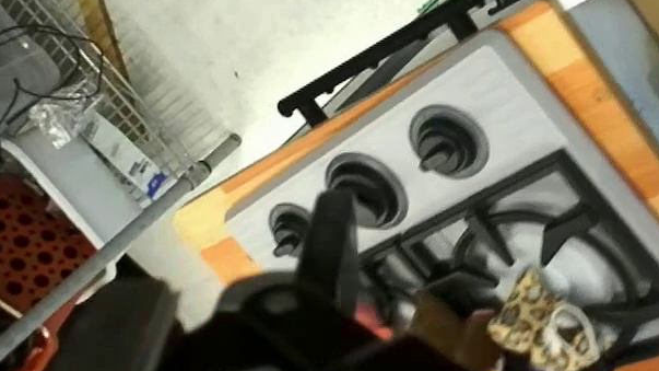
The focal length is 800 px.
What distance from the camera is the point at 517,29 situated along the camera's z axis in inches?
16.23

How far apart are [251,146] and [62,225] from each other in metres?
0.341

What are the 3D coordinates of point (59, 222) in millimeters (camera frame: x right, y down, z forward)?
(-448, 59, 1442)

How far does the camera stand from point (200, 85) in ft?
4.907

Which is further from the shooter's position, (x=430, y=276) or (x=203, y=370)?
(x=430, y=276)

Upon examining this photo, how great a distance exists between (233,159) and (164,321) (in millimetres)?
1454

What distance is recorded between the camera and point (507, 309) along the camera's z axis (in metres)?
0.467

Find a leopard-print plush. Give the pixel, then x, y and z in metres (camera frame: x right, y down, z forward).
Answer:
(525, 312), at (0.113, 0.074, 0.459)

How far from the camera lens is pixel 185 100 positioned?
154.2cm

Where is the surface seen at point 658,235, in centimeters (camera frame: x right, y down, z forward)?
(18.1, 2.8, 42.5)

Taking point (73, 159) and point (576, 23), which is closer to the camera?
point (576, 23)

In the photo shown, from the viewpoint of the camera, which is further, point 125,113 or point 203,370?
point 125,113

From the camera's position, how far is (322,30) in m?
1.268

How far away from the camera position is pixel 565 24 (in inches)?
15.71

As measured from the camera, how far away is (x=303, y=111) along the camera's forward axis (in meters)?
0.616

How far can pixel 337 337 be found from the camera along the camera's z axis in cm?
10.5

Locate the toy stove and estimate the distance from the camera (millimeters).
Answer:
(499, 72), 417 millimeters

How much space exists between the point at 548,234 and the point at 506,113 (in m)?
0.073

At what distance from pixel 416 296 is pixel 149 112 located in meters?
1.147
